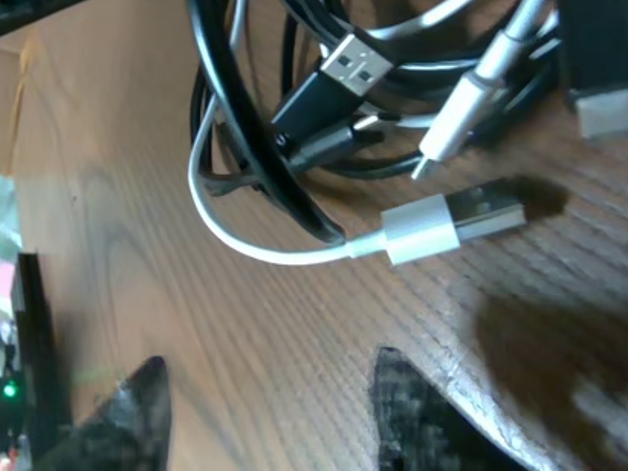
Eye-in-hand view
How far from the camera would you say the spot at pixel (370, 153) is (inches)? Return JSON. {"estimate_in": 5.2}
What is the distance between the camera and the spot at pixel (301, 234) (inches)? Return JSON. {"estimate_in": 6.1}
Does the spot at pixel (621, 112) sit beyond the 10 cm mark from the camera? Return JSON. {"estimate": false}
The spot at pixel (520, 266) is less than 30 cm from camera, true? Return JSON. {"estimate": true}
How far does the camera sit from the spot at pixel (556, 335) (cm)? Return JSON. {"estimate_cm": 9.5}
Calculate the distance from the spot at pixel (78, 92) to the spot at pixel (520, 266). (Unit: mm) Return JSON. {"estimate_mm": 426}
